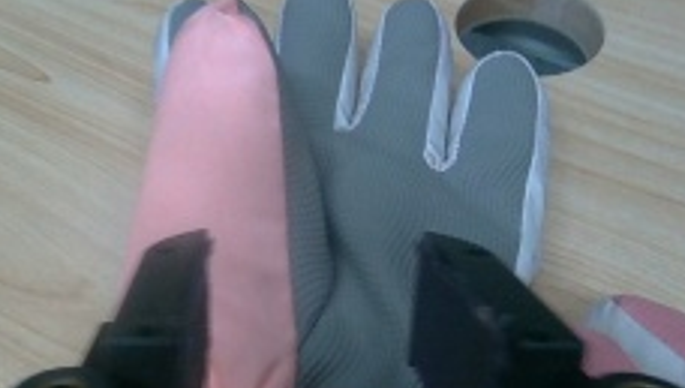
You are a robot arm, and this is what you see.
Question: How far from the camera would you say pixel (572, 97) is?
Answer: 228mm

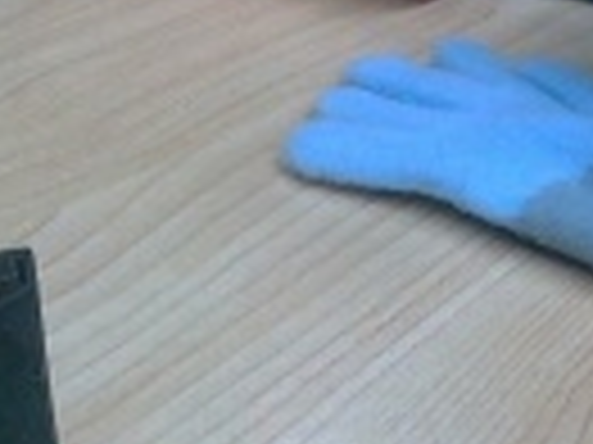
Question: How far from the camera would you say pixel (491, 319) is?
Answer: 188mm

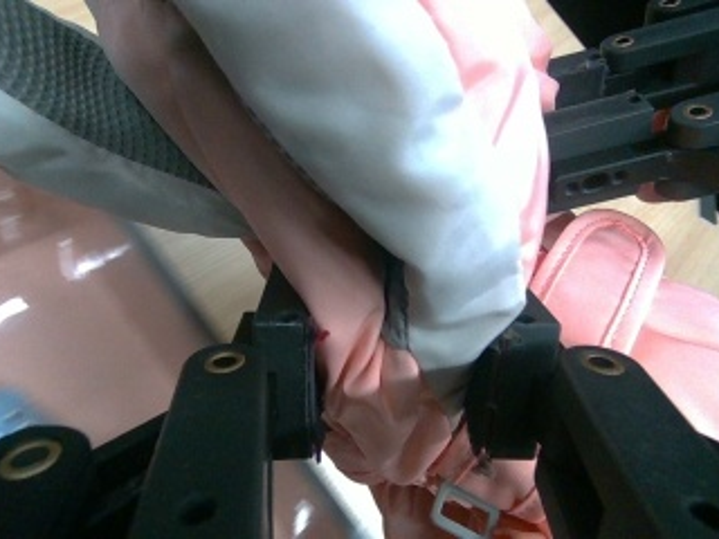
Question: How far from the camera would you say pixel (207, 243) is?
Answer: 282mm

